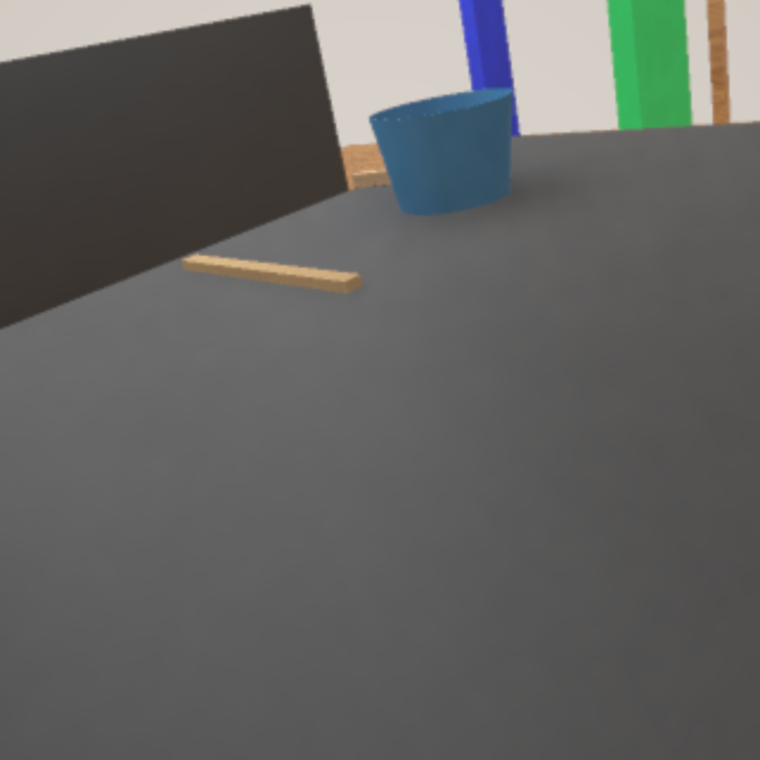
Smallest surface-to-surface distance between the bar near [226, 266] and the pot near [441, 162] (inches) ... 8
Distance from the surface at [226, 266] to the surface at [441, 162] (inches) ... 10
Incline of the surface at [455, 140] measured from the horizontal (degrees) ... 81
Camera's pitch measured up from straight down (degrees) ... 67
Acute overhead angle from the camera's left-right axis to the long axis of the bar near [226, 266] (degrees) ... 46
